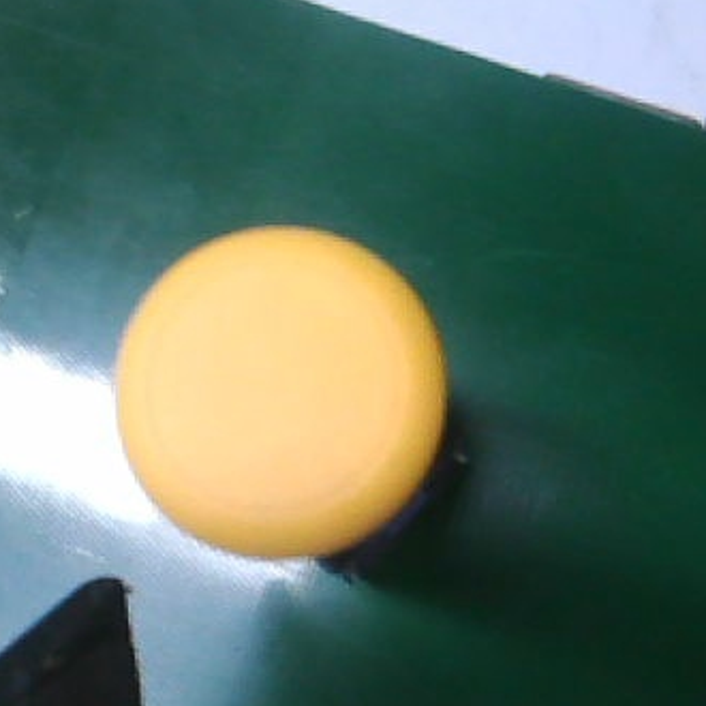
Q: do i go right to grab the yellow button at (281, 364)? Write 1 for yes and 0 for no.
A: 0
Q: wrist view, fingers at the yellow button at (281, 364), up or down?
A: Up
